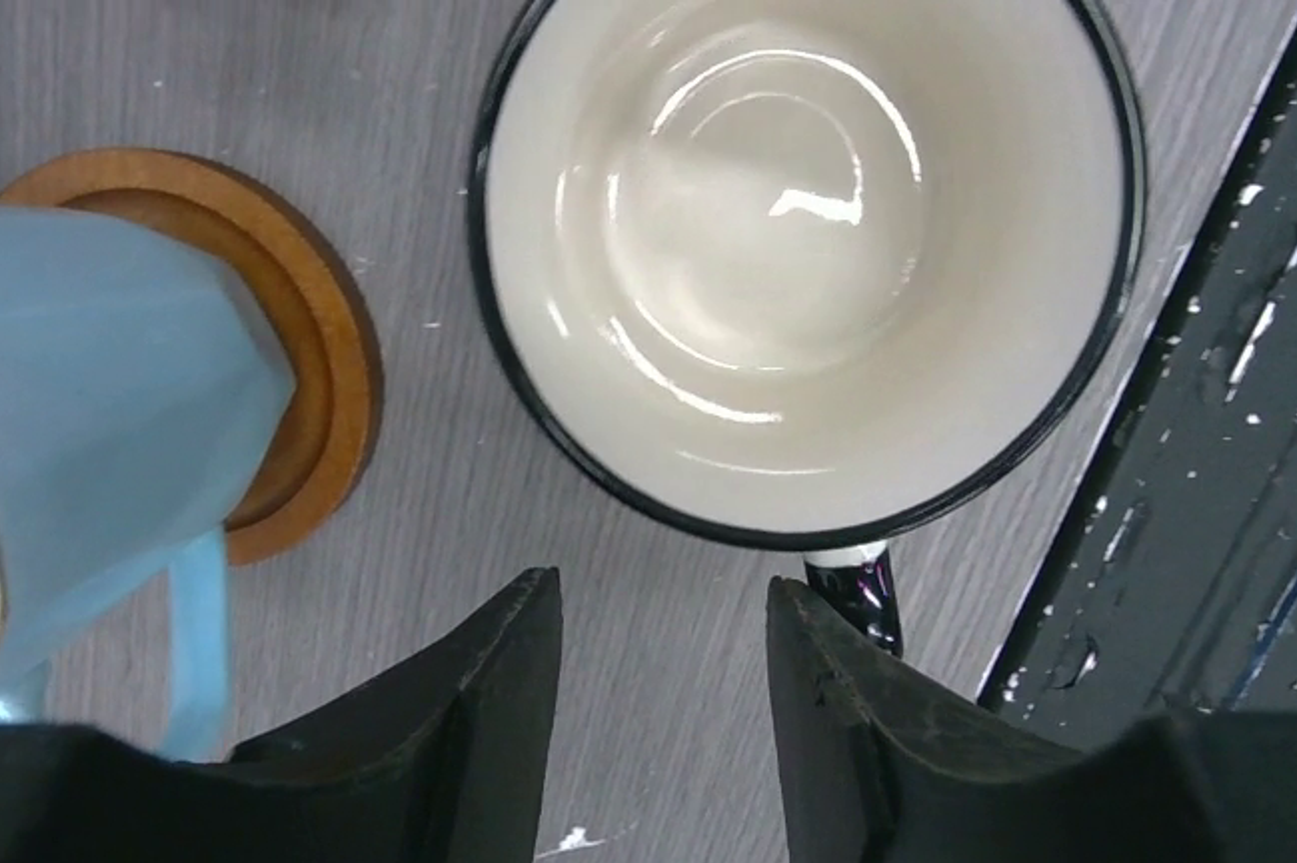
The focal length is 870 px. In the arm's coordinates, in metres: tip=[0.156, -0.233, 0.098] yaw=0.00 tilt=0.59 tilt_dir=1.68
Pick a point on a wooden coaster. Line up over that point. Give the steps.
Wooden coaster: pixel (172, 190)
Where the gripper would land: (687, 460)
Gap right in the image ~ -0.123 m
Gap up in the image ~ 0.068 m
Image right, in the arm's axes = (cos(yaw), sin(yaw)) = (cos(0.00), sin(0.00)) = (1.000, 0.000)
Image up, in the arm's axes = (-sin(yaw), cos(yaw)) = (0.000, 1.000)
Move = gap right * image right + gap up * image up = -0.123 * (1.000, 0.000) + 0.068 * (0.000, 1.000) = (-0.123, 0.068) m
Goal = tip + move = (0.156, -0.233) + (-0.123, 0.068) = (0.033, -0.165) m
Distance to move = sqrt((-0.123)**2 + 0.068**2) = 0.141 m
Lined up before the move (within 0.02 m)? 0.141 >= 0.02, so no
